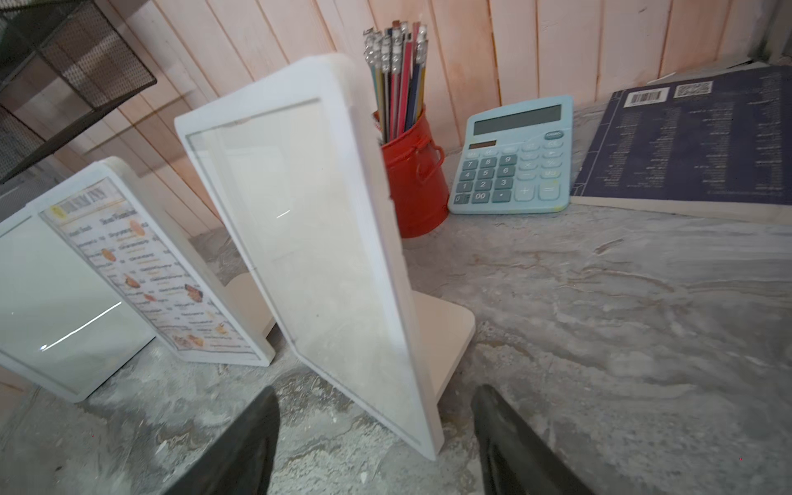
> Would moving the gripper left in the camera's view bring it closer to the DIM SUM INN menu?
yes
> As the camera sees it, are both 'the gripper isn't right of the DIM SUM INN menu' and 'the DIM SUM INN menu isn't left of the gripper' true?
no
